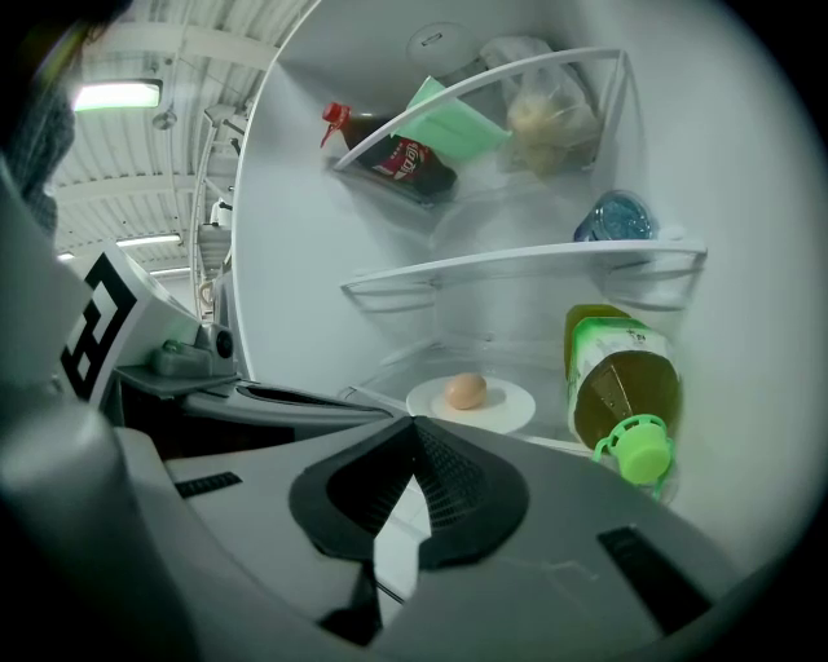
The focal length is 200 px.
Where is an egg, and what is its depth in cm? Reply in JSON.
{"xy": [467, 389], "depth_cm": 21.0}
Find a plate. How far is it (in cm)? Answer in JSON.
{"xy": [507, 410], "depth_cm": 20.6}
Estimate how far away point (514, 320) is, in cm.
40.5
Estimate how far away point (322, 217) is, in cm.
25.4
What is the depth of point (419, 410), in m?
0.222
